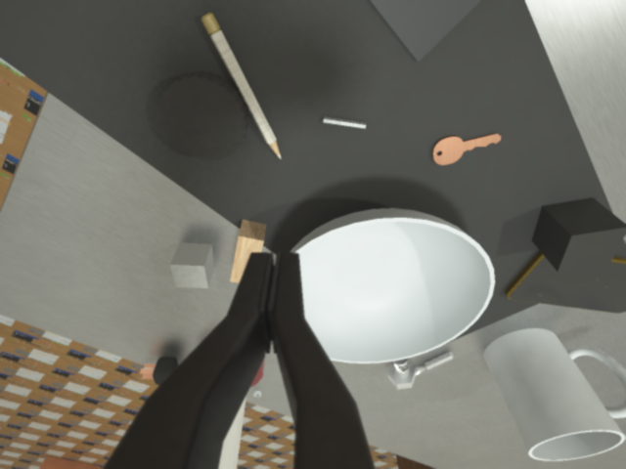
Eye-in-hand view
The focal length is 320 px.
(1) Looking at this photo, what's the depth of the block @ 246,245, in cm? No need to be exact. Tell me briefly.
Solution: That's 27 cm.
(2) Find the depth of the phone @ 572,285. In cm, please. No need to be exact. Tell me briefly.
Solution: That's 33 cm.
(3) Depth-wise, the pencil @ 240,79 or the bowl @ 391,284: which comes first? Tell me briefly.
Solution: Going with the pencil.
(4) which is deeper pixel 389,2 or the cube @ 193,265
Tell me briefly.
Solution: The cube @ 193,265, I'd say.
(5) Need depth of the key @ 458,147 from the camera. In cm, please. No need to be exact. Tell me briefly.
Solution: Depth: 24 cm.
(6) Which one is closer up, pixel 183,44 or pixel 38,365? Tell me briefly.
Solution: I'd say pixel 183,44.
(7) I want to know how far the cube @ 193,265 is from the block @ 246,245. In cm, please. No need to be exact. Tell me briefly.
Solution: That's roughly 5 cm.
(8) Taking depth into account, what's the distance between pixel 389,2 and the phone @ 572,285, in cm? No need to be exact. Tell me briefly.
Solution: Looks like 32 cm.
